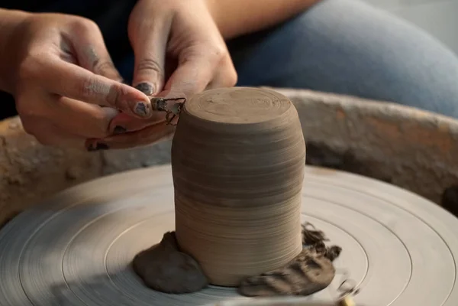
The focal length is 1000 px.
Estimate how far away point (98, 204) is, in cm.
77.5
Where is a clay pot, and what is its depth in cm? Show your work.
Pixel: (239, 182)
Opposite edges: (237, 284), (239, 87)
Span in the image = √((239 - 237)² + (284 - 87)²) = 197 px
Actual span ≈ 12.7 cm
Depth = focal length × actual span / span in the image = 1000 × 12.7 / 197 = 64.5 cm
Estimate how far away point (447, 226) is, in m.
0.740
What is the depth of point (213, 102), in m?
0.662
